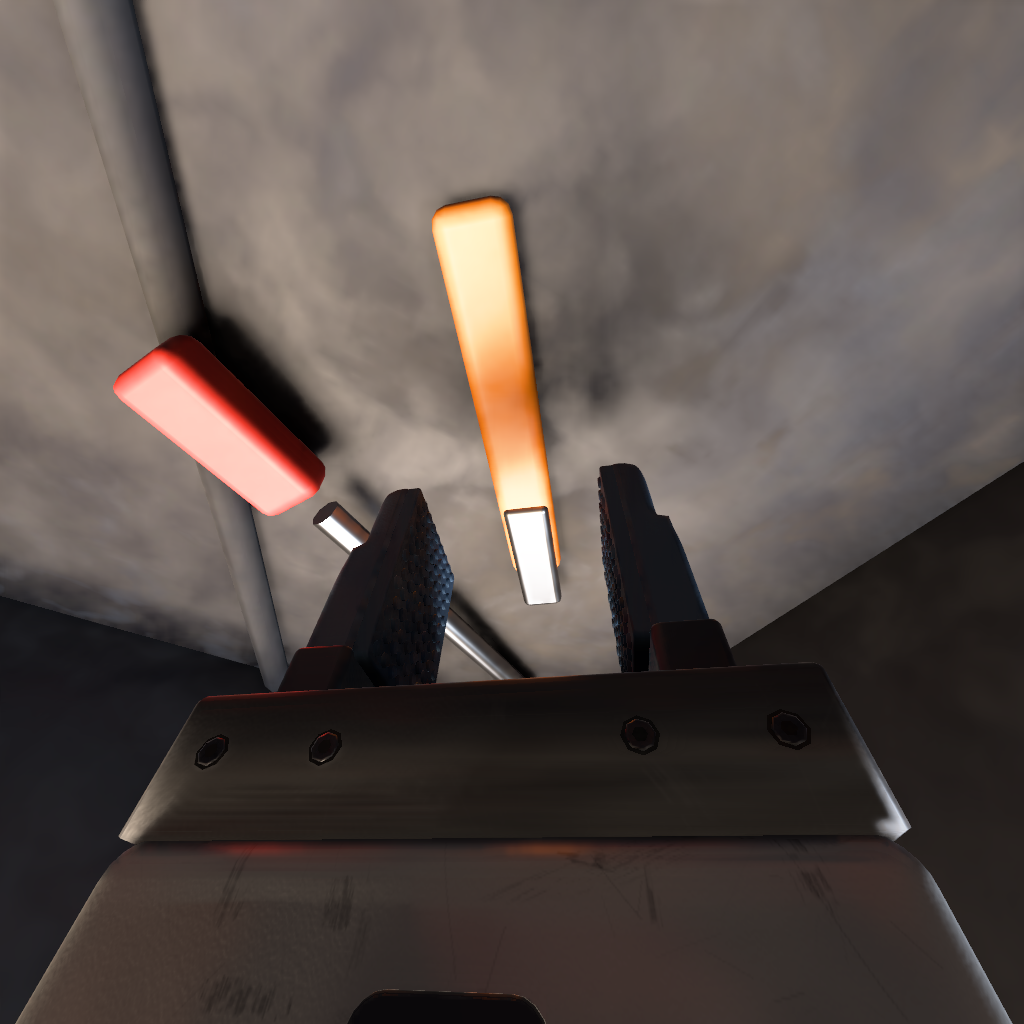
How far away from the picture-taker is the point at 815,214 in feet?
0.393

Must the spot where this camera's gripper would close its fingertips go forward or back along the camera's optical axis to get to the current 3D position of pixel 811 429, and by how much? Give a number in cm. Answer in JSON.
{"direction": "forward", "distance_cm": 2.9}

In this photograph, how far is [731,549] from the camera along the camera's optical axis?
20.0 centimetres

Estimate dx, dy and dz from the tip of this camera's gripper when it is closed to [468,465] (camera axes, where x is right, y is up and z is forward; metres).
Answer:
(-0.019, 0.023, 0.044)

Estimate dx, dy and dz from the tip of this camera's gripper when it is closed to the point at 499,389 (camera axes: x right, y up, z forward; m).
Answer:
(-0.006, 0.044, 0.013)

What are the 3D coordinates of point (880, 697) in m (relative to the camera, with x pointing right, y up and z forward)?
(0.146, -0.073, 0.177)

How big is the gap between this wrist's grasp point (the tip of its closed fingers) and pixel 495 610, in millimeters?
113

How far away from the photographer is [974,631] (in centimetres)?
16.0

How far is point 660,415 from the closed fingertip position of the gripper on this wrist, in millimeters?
70

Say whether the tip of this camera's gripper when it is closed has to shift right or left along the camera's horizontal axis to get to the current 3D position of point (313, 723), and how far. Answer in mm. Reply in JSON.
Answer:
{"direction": "left", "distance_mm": 31}

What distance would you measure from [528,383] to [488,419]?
18mm

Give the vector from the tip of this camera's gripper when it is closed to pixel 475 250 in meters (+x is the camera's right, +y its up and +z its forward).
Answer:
(-0.012, 0.074, -0.012)

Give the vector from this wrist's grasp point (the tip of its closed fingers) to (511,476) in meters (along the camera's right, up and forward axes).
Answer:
(-0.002, 0.018, 0.035)

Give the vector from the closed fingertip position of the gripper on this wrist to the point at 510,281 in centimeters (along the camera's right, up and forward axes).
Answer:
(-0.2, 6.9, -0.7)

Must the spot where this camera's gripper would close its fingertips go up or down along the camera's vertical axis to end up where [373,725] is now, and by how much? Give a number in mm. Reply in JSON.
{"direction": "down", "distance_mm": 26}

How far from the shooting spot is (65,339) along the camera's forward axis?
14.9cm

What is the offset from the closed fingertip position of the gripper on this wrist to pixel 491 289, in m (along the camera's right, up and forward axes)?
(-0.008, 0.067, -0.006)

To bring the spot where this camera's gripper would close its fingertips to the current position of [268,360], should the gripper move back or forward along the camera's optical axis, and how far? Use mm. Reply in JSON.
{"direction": "forward", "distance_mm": 20}

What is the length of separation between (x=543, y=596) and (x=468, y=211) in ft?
0.493

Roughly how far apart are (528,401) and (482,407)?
0.015 metres
